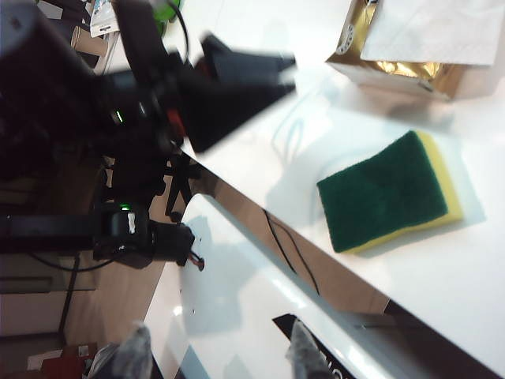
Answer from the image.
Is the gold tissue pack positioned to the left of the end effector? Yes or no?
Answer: No
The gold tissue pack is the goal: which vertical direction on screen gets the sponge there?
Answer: up
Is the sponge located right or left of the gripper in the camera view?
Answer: right
